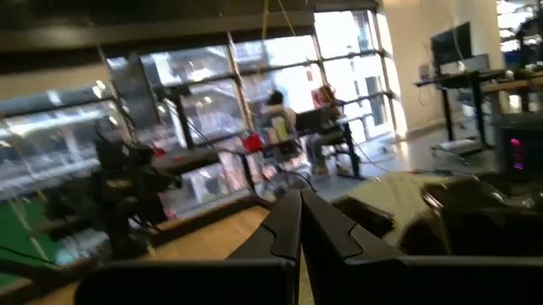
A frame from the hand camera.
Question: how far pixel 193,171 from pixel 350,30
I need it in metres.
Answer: About 4.419 metres apart.

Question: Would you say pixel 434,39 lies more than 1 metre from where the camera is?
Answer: yes

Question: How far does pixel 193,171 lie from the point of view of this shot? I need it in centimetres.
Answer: Maybe 121.4 centimetres.

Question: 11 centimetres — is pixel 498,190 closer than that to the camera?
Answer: no

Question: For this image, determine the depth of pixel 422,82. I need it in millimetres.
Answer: It's 3344 millimetres away.

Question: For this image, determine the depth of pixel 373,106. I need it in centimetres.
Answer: Roughly 488.9 centimetres.

